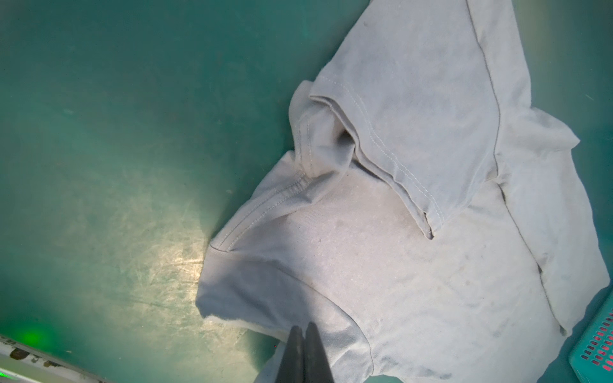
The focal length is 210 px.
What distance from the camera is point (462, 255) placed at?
26.6 centimetres

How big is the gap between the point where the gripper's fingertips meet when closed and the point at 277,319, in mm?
96

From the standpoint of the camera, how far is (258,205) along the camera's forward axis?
0.16 metres

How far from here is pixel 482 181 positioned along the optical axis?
0.816 feet

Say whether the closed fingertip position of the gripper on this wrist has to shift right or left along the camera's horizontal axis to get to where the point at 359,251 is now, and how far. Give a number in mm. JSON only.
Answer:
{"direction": "right", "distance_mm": 56}

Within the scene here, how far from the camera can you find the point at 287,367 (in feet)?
0.22

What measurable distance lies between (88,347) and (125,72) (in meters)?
0.18

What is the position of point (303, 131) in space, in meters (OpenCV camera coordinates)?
(0.000, -0.045, 0.150)

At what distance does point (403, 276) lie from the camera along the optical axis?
23.9 cm

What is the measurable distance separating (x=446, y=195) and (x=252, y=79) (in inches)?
8.51

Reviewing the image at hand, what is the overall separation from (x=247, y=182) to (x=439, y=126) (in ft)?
0.63

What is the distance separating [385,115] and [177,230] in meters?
0.19

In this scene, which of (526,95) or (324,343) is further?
(526,95)

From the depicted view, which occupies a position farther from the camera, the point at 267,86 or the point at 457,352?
the point at 457,352

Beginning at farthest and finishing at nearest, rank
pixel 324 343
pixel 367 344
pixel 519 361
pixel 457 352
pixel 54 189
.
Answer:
1. pixel 519 361
2. pixel 457 352
3. pixel 367 344
4. pixel 324 343
5. pixel 54 189

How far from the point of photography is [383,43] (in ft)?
0.59

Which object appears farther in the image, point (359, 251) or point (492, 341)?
point (492, 341)

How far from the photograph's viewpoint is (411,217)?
226mm

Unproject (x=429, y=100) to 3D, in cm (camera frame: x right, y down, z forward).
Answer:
(12.0, -8.9, 20.3)

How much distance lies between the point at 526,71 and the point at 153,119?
37.6 cm

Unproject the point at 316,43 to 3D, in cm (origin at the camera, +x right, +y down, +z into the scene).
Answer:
(1.0, -11.6, 16.9)

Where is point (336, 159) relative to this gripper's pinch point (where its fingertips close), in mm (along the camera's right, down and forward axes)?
(25, -79, 65)

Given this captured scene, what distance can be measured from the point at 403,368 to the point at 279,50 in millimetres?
351

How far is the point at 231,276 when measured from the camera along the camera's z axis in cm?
17.4

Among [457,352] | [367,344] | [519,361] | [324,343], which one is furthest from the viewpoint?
[519,361]

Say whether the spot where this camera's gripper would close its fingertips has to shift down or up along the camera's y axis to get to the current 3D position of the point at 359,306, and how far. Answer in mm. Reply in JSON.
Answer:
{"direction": "down", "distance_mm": 53}

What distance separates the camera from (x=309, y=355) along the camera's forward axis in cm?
7.2
